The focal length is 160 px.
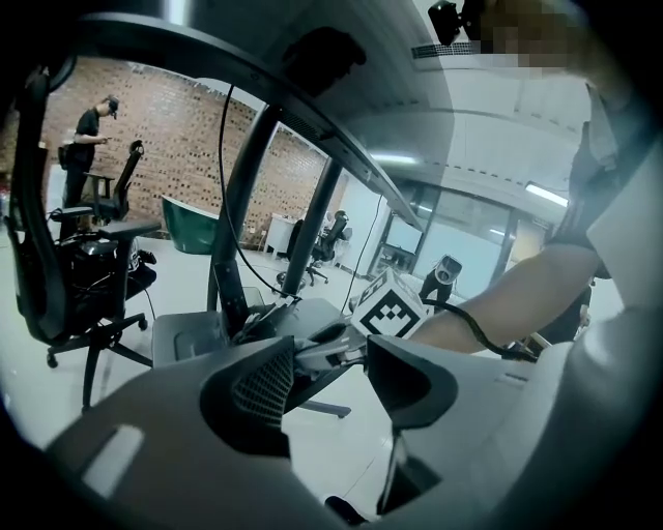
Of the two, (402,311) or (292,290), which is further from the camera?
(292,290)

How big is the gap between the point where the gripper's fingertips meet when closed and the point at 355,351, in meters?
0.096

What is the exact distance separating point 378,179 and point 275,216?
3.050m

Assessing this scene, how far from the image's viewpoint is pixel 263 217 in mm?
2932

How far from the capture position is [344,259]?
4006mm

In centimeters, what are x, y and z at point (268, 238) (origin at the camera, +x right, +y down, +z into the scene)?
(-131.4, -47.6, 309.4)

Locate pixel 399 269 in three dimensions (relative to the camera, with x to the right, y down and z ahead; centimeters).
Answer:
(156.8, 19.1, 350.5)

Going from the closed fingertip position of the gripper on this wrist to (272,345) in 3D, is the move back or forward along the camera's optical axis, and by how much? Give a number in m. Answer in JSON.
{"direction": "back", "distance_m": 0.035}

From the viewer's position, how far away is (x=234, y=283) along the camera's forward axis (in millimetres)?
226

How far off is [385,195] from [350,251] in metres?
3.528

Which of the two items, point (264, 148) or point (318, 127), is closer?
point (318, 127)

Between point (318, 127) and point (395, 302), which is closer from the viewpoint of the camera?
point (395, 302)

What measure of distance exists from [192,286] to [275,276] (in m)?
1.111

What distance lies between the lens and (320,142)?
0.230 meters

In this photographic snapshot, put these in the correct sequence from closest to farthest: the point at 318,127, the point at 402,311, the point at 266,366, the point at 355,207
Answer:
the point at 266,366
the point at 402,311
the point at 318,127
the point at 355,207

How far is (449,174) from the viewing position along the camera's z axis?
2637 mm

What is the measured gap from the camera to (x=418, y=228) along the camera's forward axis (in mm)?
687

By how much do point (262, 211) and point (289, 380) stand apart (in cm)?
327.2

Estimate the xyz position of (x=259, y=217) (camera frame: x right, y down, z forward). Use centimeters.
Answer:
(-143.6, -86.3, 287.2)

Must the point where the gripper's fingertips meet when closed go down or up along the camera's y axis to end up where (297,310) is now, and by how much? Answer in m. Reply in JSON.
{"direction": "down", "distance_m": 0.087}

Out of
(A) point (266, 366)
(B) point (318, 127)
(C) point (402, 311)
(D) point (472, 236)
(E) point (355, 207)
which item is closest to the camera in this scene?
(A) point (266, 366)

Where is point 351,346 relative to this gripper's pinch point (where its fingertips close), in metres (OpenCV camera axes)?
(0.016, 0.053, 0.071)

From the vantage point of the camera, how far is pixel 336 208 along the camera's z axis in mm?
4039

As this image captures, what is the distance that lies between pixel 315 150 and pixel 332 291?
3.101 meters

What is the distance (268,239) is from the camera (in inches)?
121.81

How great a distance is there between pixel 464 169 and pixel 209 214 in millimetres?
4600

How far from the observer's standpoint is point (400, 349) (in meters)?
0.067
